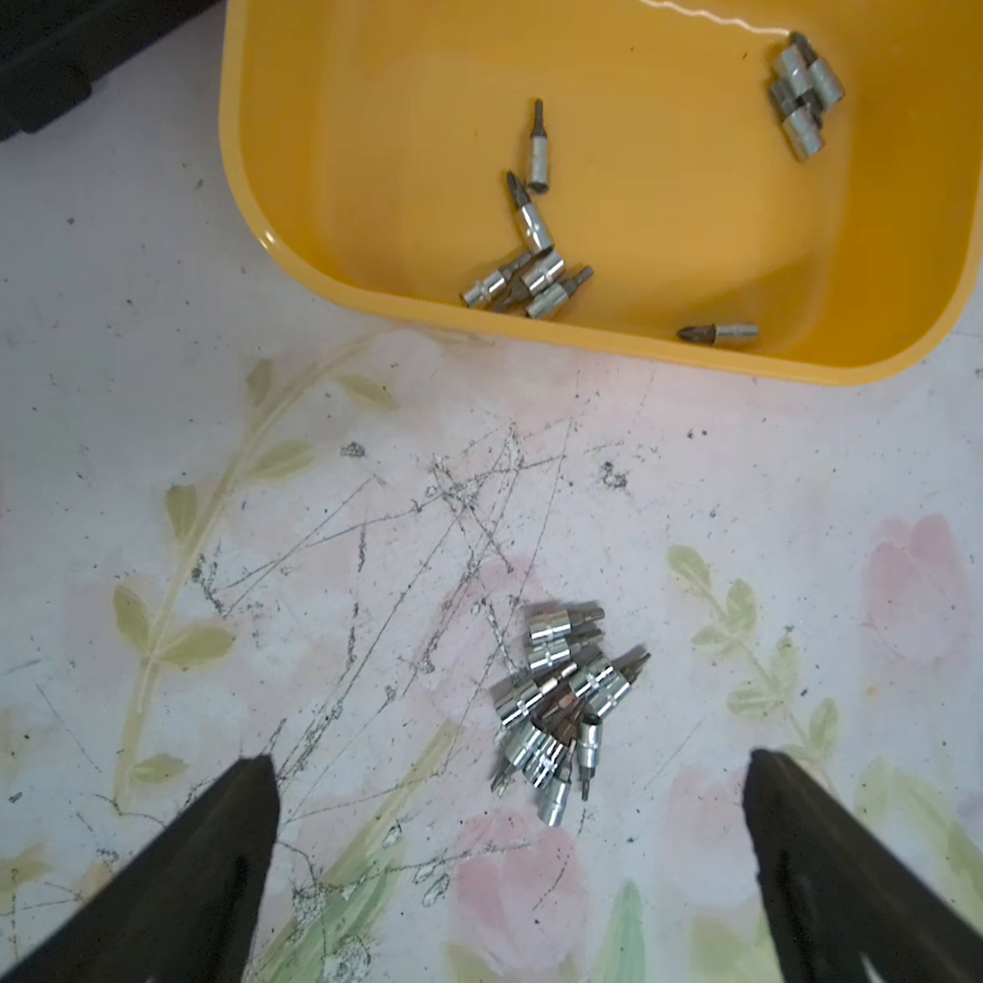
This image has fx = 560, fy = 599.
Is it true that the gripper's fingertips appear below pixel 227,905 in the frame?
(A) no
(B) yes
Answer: (A) no
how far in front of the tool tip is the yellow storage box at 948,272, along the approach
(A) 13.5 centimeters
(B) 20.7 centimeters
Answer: (A) 13.5 centimeters
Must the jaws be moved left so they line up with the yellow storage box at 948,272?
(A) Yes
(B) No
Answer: (B) No
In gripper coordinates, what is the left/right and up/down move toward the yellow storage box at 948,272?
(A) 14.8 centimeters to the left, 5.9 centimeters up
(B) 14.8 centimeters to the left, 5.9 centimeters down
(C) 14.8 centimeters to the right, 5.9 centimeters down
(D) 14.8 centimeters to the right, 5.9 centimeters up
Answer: (D) 14.8 centimeters to the right, 5.9 centimeters up
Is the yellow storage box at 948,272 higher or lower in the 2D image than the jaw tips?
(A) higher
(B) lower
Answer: (A) higher
